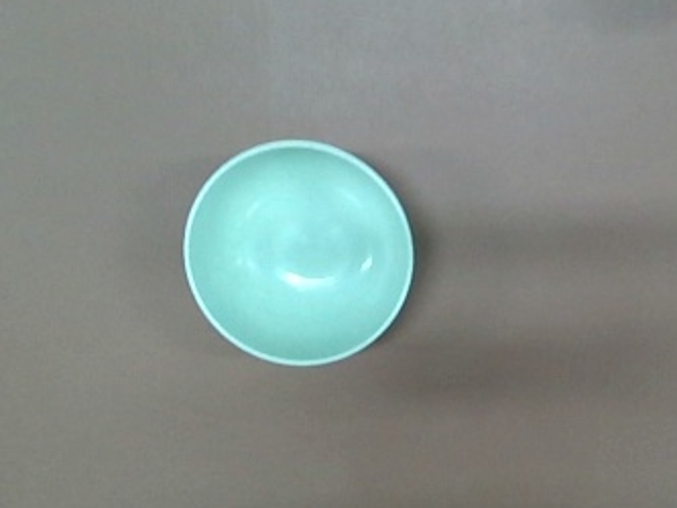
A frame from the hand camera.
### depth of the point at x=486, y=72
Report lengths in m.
approximately 0.486 metres

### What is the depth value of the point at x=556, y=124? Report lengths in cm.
approximately 48.5 centimetres

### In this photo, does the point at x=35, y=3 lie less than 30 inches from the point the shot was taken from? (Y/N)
Y

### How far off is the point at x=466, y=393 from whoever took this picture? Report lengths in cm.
approximately 52.8 centimetres

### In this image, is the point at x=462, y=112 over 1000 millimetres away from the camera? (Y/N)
N

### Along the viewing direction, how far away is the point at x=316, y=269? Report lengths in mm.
approximately 518 millimetres

